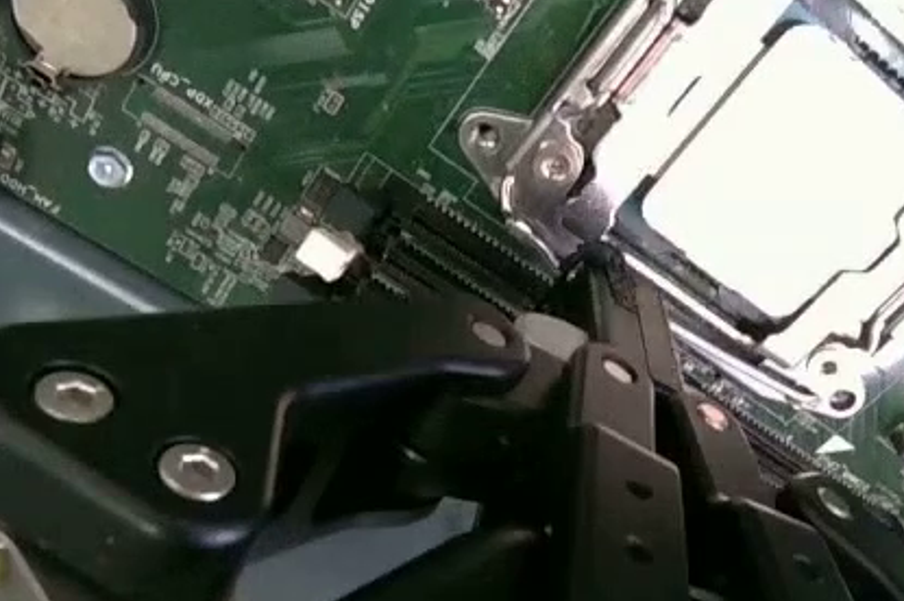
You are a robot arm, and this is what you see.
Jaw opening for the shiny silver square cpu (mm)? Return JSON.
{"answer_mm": 44}
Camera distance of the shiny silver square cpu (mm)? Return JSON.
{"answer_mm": 154}
